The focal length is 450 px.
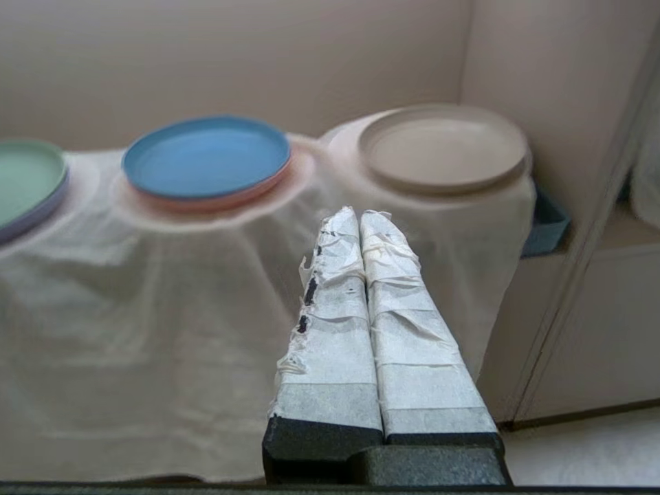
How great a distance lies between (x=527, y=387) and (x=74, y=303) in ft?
2.015

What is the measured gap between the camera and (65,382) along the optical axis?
1.346ft

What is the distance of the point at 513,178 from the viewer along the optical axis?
1.619ft

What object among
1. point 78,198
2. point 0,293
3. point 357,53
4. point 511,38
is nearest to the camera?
point 0,293

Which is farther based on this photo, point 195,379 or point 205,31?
point 205,31

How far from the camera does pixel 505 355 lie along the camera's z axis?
610mm

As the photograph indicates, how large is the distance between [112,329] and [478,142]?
471mm

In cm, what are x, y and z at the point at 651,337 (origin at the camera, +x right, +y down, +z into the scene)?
(45.8, 12.8, 63.9)

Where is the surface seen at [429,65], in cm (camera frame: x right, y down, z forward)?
(15.9, -29.0, 71.9)

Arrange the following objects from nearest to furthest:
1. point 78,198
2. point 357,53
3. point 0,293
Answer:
point 0,293 → point 78,198 → point 357,53

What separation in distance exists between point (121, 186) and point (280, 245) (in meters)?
0.197

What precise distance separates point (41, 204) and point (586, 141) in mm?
571

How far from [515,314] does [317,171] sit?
0.996ft

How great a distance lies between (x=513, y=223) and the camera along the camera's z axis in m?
0.478

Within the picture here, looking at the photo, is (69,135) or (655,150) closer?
(655,150)

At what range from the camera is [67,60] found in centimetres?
62.4

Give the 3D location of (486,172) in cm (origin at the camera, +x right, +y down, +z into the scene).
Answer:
(17.6, -8.4, 50.7)

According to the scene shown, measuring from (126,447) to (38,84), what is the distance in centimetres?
52.2

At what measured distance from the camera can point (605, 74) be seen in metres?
0.431

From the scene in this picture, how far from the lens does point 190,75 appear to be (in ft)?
2.178

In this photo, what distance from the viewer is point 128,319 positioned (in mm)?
431

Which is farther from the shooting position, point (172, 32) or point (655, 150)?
point (172, 32)

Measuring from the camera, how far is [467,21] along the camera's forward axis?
2.266ft
